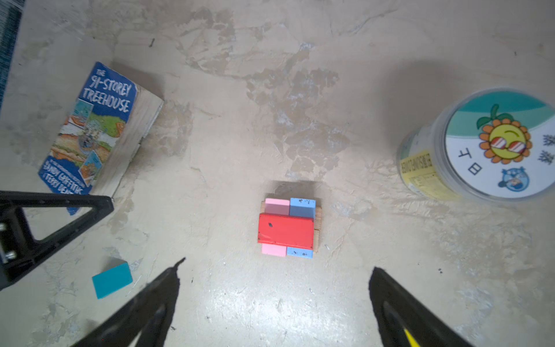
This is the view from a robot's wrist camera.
Q: Which direction, left or right, aligns the end effector with the blue book?
A: left
Q: Which way is the yellow jar from the hand, and how far along each of the hand's axes (millimeters)?
A: 164 mm right, 39 mm up and 75 mm forward
Q: how far do I still have to push forward to be even with the blue book
I need it in millimeters.
A: approx. 234 mm
Q: How much farther forward along the approach axis is the red block seen at 285,231 than the fingertips (millimeters)?
A: approx. 99 mm
Q: Would the gripper still be short of the light blue block seen at 300,252 after advancing 60 mm in the direction it points? True or false?
A: true
Q: Robot self-check: advance 200 mm in gripper direction; still short of the pink block seen at 274,250? True or false?
A: false
Q: Homework: in the wrist camera image, how far above or below the gripper axis is the blue book (millimeters)?
A: 8 mm up
